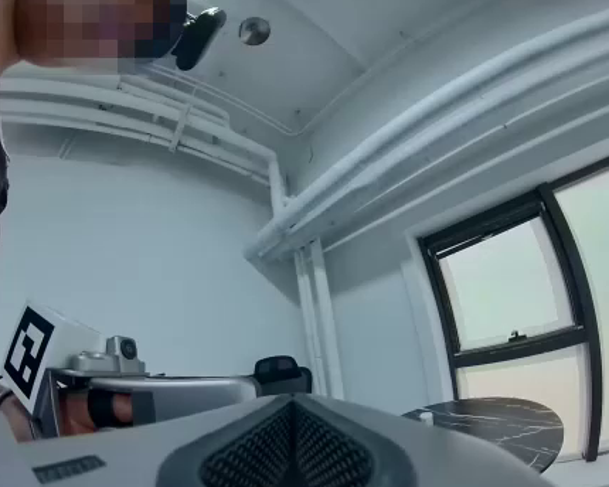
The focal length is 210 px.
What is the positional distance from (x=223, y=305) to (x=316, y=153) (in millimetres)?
1474

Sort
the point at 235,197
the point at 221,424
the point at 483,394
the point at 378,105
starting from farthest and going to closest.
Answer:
the point at 235,197 → the point at 378,105 → the point at 483,394 → the point at 221,424

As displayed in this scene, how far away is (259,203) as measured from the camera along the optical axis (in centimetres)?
214.6

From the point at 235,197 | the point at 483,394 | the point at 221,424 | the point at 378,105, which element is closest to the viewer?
the point at 221,424

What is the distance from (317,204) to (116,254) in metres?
1.263

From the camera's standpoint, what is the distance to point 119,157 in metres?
1.336

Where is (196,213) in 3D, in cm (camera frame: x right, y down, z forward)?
(-84.3, -26.0, 160.3)

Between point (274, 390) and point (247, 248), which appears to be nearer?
point (274, 390)

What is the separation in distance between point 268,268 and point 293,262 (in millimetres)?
325

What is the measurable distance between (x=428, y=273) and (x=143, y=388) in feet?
5.145

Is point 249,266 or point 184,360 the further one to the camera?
point 249,266

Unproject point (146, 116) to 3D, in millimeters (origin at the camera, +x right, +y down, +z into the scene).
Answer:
(-1140, -993, 1323)

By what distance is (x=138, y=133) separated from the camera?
1.269m

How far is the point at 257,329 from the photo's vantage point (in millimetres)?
1480

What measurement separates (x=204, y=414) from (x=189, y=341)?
1341 millimetres

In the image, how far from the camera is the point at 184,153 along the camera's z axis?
1780 mm

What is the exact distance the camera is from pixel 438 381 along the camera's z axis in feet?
3.032

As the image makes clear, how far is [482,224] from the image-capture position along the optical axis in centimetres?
118.5

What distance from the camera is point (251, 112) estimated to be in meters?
1.737

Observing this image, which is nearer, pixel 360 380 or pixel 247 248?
pixel 360 380

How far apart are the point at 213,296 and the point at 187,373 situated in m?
0.535

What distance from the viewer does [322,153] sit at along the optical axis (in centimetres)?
182.8

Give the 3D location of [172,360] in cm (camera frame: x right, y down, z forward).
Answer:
(-77.5, 64.7, 99.8)
